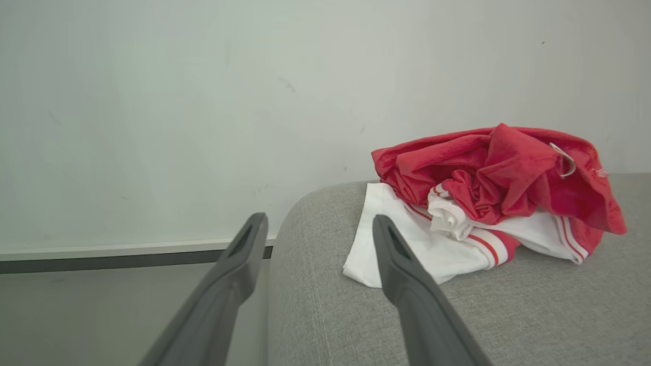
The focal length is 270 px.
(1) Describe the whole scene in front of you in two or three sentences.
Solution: A grey fabric seat with a rounded corner stands in front of a plain pale wall, with bare grey floor to its left. A crumpled bundle of red and white fabric with striped trim rests on it. My two dark gripper fingers reach in from the bottom of the view.
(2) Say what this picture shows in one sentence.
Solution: Red and white clothing lies crumpled on a grey upholstered seat, with my two dark gripper fingers in front.
(3) Can you measure the spot at x=104, y=327 to the pale wall at x=193, y=97 (inches)?
Solution: 19
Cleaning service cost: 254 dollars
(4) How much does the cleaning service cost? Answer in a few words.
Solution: 254 dollars
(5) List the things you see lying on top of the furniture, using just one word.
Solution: Clothing
